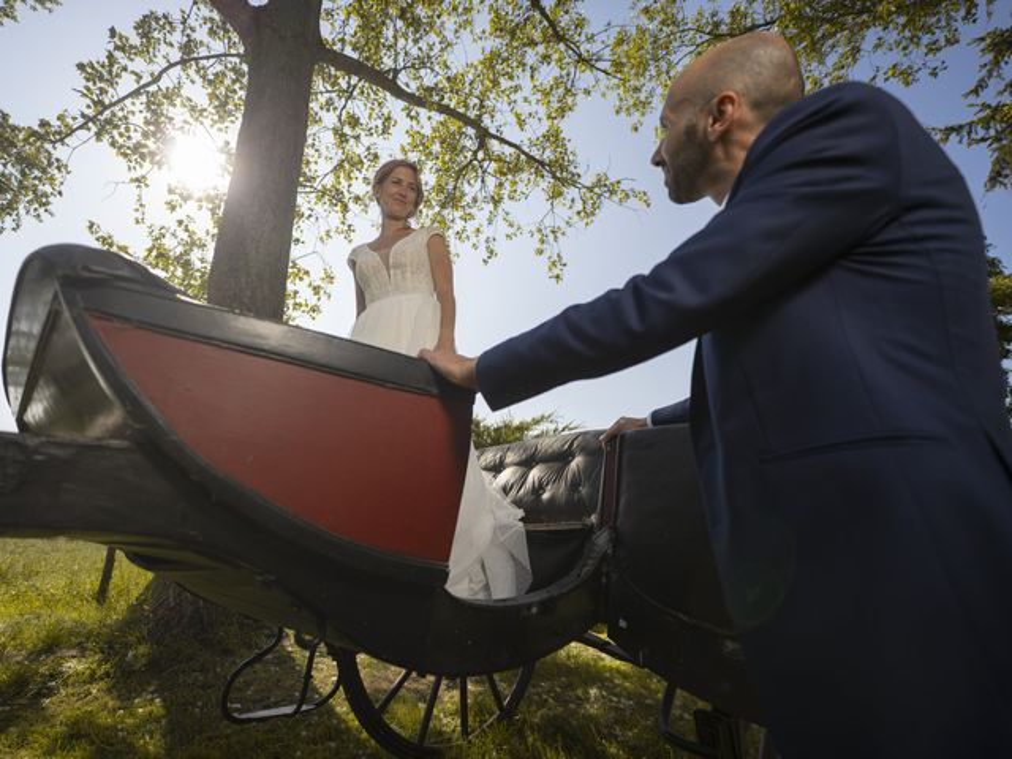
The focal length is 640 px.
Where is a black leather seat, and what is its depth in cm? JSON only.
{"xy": [551, 495], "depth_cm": 216.4}
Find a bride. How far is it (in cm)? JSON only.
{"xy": [411, 328], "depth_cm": 191.8}
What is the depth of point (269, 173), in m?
2.95
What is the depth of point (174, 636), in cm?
254.3
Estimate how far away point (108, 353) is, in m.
0.88
